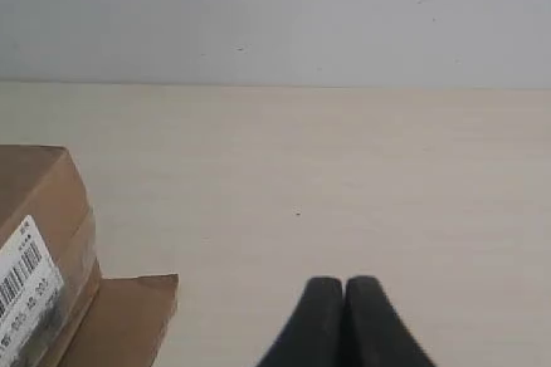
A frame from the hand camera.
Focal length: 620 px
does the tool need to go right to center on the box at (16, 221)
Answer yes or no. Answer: no
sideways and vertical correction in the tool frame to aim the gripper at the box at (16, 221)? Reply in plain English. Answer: The sideways and vertical offset from the gripper's axis to the box at (16, 221) is 0.157 m left and 0.068 m down.
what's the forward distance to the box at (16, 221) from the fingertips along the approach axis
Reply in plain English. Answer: The along-axis distance from the fingertips to the box at (16, 221) works out to 0.177 m.
